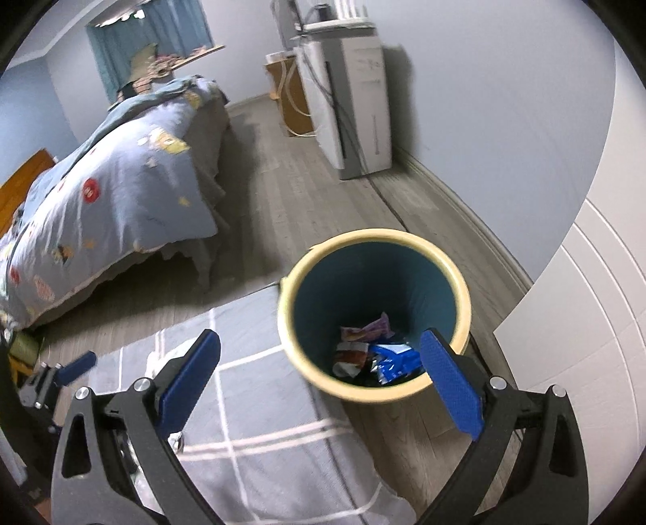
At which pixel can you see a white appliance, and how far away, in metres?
[351, 105], 0.731 metres

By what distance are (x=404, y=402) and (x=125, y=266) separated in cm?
93.3

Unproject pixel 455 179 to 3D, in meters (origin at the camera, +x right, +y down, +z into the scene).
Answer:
(0.422, -0.264, 0.660)

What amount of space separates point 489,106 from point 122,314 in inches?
53.45

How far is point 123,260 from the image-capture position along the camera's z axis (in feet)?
2.13

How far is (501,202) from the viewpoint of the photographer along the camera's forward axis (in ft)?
1.63

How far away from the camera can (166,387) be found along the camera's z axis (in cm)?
6.4

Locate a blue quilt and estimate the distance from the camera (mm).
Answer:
[121, 190], 486 mm

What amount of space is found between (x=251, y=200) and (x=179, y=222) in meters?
0.47

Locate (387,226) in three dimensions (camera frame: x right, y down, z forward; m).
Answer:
(0.215, -0.122, 0.764)

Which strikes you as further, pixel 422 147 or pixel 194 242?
pixel 422 147

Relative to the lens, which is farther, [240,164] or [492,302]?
[240,164]

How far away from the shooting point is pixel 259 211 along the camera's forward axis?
0.94m

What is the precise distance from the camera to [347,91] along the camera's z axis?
689 mm

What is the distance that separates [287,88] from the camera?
1136 millimetres

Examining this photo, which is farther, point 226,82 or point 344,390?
point 226,82

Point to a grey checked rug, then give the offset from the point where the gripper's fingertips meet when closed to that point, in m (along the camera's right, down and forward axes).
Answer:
[259,404], offset (-0.082, 0.149, 0.156)

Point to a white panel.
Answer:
[586, 323]

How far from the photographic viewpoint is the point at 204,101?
0.95 metres

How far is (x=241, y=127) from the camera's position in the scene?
1805 millimetres

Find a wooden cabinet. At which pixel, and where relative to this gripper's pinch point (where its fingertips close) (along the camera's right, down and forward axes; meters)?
[293,101], offset (-0.156, -0.978, 1.077)

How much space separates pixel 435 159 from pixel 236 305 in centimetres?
75.6
